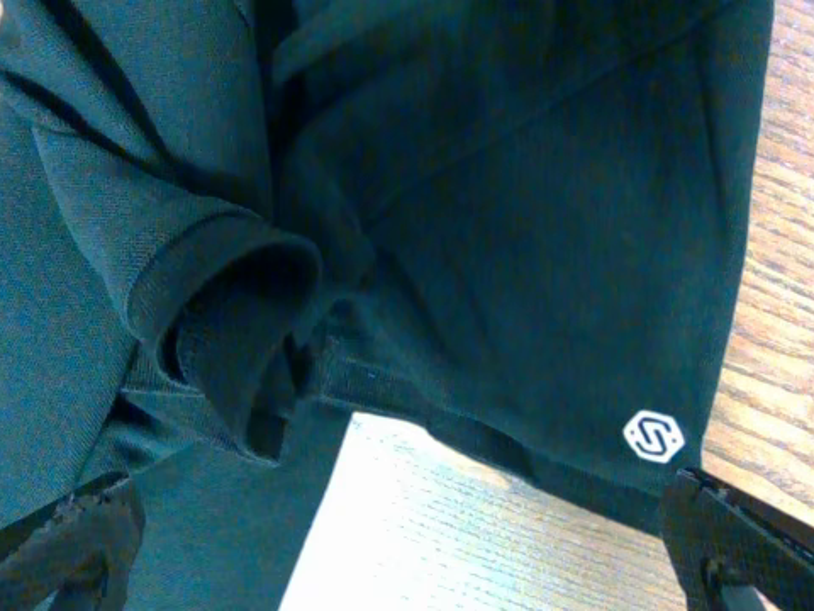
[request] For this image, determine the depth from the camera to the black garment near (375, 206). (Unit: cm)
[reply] 17.6 centimeters
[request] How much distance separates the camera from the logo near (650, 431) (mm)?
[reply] 189 millimeters
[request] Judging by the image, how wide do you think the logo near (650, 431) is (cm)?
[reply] 1.9 centimeters
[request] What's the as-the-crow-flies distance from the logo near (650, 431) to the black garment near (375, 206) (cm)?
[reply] 12.1 centimeters
